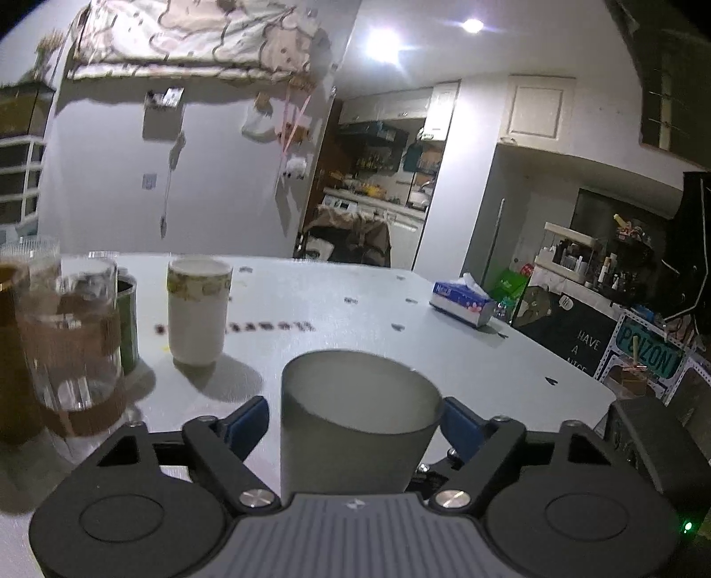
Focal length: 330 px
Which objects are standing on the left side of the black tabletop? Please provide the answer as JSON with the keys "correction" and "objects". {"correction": "The tabletop is white, not black.", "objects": "Several cups and drinking glasses"}
Along the camera's optical axis, how much farther is pixel <408, 359> than the green can at <126, 324>? 7.5in
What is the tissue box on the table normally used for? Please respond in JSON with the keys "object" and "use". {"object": "tissue box", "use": "storing and dispensing paper tissues"}
How far is pixel <215, 223> from where the picture was taken? 46.1in
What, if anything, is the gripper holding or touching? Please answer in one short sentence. The gripper is holding a plain grey, cylindrical cup-like object between its fingers.
Identify whichever of pixel <570, 205> and the tissue box at <462, 303> lies farther from the camera. pixel <570, 205>
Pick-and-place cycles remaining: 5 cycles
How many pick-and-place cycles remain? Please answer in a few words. 5 cycles remain.
Find the depth of the white table at <337, 293>. 24.7in
